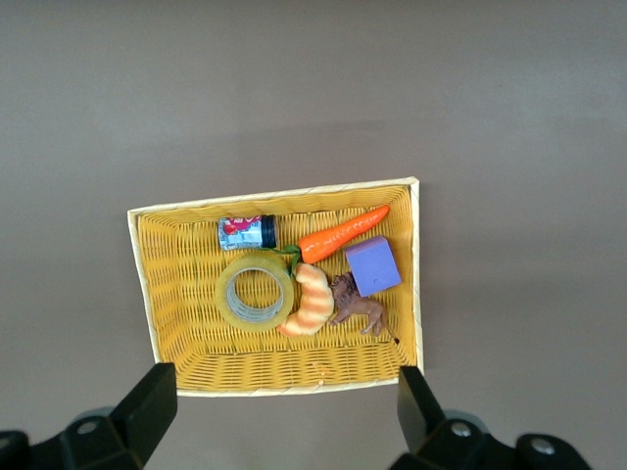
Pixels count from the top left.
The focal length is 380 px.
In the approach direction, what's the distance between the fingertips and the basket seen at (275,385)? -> 36.8 cm
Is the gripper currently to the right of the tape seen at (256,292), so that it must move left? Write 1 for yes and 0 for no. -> 1
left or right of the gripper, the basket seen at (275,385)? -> Left
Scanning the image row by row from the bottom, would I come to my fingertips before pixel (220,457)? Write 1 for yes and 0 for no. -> 0
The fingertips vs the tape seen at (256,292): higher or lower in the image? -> Lower
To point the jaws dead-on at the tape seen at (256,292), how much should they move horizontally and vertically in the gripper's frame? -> Left by 7.8 cm; down by 7.6 cm
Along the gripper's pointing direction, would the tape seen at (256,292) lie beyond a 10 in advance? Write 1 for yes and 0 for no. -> 1
